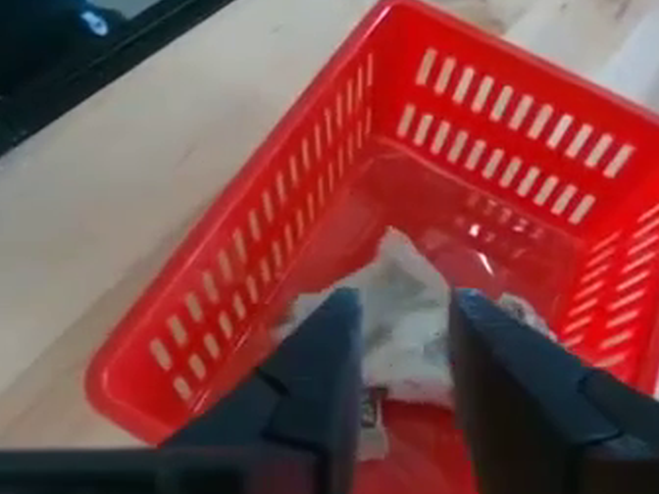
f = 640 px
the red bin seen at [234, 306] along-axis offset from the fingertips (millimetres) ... 66
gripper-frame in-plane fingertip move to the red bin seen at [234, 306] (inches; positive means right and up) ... [-1.8, -1.3]
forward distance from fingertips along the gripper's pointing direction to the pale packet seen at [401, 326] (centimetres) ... 6.7
